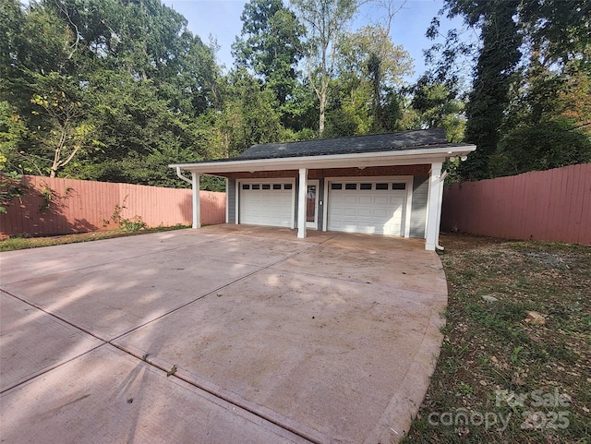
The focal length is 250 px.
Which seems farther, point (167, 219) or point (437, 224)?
point (167, 219)

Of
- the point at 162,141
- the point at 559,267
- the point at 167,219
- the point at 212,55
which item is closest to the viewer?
the point at 559,267

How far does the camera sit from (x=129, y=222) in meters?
9.23

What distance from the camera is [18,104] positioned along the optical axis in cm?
1191

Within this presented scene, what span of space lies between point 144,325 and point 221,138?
1533 centimetres

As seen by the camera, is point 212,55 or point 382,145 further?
point 212,55

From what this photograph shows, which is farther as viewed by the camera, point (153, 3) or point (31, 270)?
point (153, 3)

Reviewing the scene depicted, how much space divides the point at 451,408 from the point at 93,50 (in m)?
24.2

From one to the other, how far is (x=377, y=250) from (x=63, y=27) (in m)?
21.5

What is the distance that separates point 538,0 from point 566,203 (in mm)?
8415

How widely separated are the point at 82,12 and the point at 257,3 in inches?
508

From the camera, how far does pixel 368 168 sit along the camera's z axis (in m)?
8.15

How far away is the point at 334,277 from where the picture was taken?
12.3 feet

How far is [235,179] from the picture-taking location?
407 inches

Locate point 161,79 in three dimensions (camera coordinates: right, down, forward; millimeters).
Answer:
(-9919, -10499, 18547)

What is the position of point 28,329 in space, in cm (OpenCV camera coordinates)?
(-238, 95, 223)

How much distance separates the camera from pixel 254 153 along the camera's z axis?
420 inches

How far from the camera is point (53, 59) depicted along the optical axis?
43.6 feet

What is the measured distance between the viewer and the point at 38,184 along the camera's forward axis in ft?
22.4

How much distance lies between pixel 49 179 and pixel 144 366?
8.22 metres

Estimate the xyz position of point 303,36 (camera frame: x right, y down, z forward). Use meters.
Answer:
(0.56, -13.22, 17.89)

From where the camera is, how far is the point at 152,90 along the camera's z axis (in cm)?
1582

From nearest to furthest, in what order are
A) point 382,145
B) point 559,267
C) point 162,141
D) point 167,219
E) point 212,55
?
point 559,267, point 382,145, point 167,219, point 162,141, point 212,55
